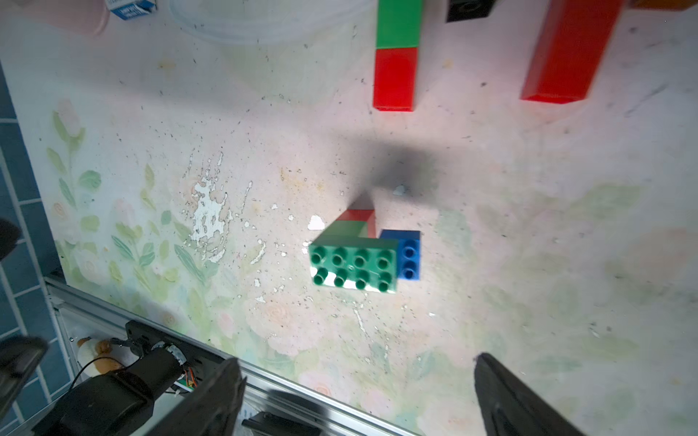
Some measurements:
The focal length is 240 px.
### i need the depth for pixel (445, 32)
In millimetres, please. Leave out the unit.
198

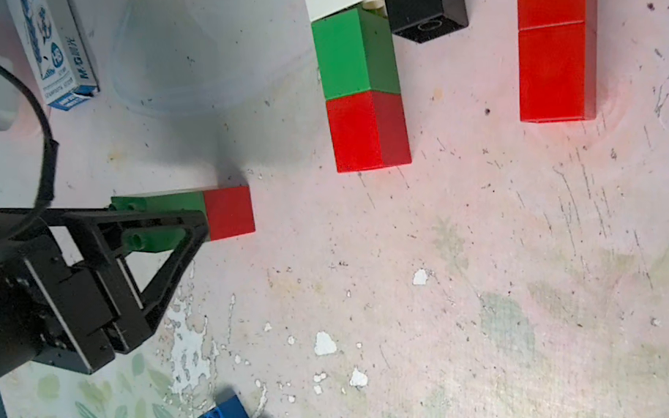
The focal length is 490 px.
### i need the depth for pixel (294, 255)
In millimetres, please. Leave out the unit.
383

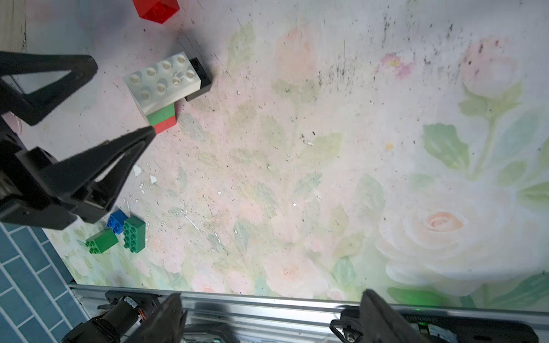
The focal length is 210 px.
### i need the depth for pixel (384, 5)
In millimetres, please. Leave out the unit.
192

